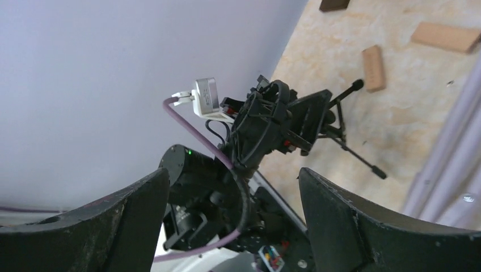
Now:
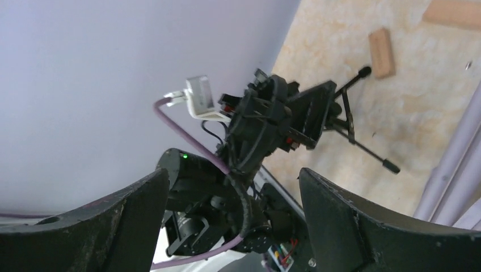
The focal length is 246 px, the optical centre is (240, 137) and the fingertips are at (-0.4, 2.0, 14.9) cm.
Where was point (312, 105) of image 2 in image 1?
[310, 111]
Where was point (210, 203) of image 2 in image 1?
[210, 199]
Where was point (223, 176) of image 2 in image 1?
[224, 173]
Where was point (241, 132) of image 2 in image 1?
[246, 130]
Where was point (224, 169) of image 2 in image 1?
[227, 164]
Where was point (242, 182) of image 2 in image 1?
[243, 178]
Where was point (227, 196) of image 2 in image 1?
[226, 192]
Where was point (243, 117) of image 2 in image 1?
[249, 116]
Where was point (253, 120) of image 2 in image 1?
[258, 119]
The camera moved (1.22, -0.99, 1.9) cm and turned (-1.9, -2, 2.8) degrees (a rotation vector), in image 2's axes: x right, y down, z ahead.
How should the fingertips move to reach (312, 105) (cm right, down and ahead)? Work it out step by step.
Same point in image 1: (310, 111)
Lens distortion: small
Corrected for the turn = (310, 111) rotated by (1.9, 2, -2.8) degrees = (318, 99)
Parallax in x = 318 − 312 = 6 px, too small to triangulate
Depth ≈ 28.4 cm
Right of the camera = (x − centre x) × depth ÷ focal length = (312 − 240) × 28.4 ÷ 246 = 8.3 cm
Down from the camera = (y − centre y) × depth ÷ focal length = (105 − 137) × 28.4 ÷ 246 = -3.7 cm
Offset = (right, down, depth) − fingertips = (8.3, -3.7, 28.4) − (-0.4, 2.0, 14.9) = (8.7, -5.7, 13.5) cm
If I closed now, would that point be between the fingertips? no
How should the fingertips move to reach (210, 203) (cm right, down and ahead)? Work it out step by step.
Same point in image 1: (210, 199)
Lens distortion: small, but there's too little parallax to triangulate reliably
Depth ≈ 30.8 cm
Right of the camera = (x − centre x) × depth ÷ focal length = (210 − 240) × 30.8 ÷ 246 = -3.8 cm
Down from the camera = (y − centre y) × depth ÷ focal length = (203 − 137) × 30.8 ÷ 246 = 8.3 cm
Offset = (right, down, depth) − fingertips = (-3.8, 8.3, 30.8) − (-0.4, 2.0, 14.9) = (-3.4, 6.3, 15.9) cm
If I closed now, would that point be between the fingertips? no
